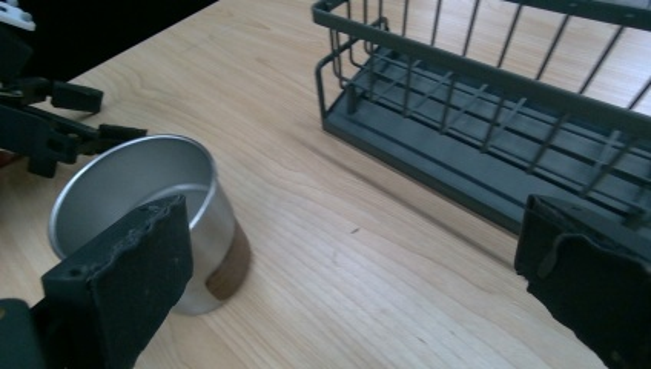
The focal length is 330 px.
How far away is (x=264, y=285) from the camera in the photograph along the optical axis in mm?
209

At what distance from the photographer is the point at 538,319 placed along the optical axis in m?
0.181

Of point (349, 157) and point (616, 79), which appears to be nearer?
point (349, 157)

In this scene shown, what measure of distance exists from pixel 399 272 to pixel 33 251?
265 mm

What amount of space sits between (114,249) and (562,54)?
40.1 cm

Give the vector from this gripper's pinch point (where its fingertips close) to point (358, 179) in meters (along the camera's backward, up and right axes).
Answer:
(-0.140, 0.010, 0.017)

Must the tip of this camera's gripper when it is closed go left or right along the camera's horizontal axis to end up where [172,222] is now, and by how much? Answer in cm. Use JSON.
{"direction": "left", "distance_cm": 4.5}

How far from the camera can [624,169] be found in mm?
205

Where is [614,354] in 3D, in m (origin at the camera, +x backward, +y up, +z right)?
(-0.062, -0.032, 0.054)

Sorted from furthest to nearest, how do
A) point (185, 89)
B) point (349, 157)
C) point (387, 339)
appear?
point (185, 89)
point (349, 157)
point (387, 339)

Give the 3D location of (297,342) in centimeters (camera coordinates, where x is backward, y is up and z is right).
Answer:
(-18.7, -8.9, -1.6)

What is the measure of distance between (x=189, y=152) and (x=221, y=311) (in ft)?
0.318

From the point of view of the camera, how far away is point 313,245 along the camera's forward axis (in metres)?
0.223

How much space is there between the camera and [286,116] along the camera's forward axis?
305mm

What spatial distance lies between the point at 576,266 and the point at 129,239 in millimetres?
91

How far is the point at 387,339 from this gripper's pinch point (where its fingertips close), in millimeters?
109

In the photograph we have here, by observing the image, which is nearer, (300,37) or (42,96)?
(42,96)

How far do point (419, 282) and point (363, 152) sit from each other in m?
0.111

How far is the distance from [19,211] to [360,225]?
276mm

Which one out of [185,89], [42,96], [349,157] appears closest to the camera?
[349,157]

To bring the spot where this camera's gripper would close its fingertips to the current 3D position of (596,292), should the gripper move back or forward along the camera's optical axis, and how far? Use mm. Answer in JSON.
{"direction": "back", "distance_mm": 48}

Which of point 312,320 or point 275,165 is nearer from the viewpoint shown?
point 312,320

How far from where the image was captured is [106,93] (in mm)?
360

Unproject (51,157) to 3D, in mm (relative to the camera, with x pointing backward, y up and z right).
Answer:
(-230, 18, -190)

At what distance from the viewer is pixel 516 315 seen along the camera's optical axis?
0.184 metres

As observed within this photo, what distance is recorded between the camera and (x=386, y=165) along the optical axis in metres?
0.258

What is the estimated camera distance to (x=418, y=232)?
0.723ft
